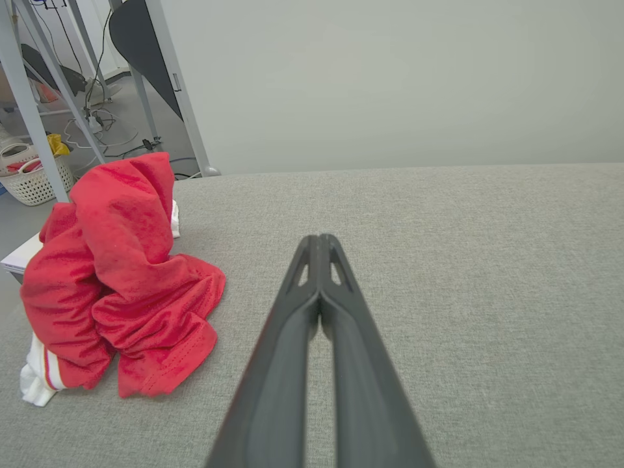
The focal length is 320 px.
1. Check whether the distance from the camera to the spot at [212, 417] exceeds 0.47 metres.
no
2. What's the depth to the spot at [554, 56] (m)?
I'd estimate 0.518 metres.
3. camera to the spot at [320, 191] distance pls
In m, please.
That's 0.409 metres.
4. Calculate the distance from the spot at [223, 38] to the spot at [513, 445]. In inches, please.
26.4 inches
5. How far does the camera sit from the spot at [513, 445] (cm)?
About 18.6 centimetres from the camera.
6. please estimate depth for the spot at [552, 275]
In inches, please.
The camera is 10.6 inches from the spot at [552, 275].
